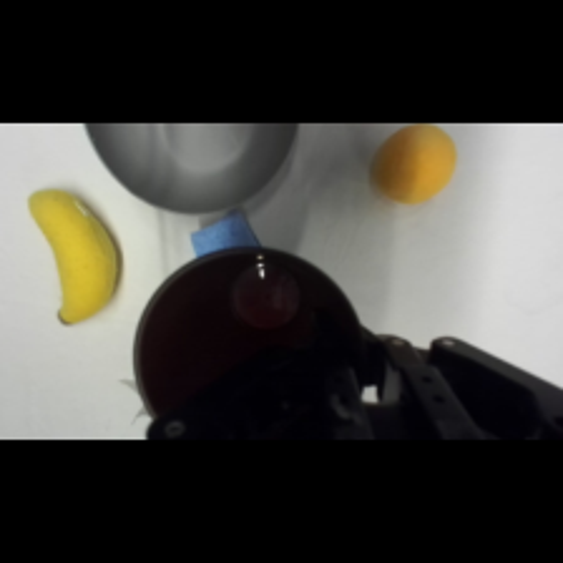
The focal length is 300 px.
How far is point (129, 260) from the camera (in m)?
0.334
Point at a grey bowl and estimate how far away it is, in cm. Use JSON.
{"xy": [189, 164], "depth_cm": 30.2}
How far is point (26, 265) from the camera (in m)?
0.338
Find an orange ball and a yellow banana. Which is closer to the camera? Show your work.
Orange ball: pixel (413, 164), depth: about 25.8 cm
Yellow banana: pixel (79, 255), depth: about 28.9 cm
Depths: 25.8 < 28.9
Answer: orange ball
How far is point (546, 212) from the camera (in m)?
0.313
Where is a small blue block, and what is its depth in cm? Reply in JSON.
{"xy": [227, 235], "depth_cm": 27.9}
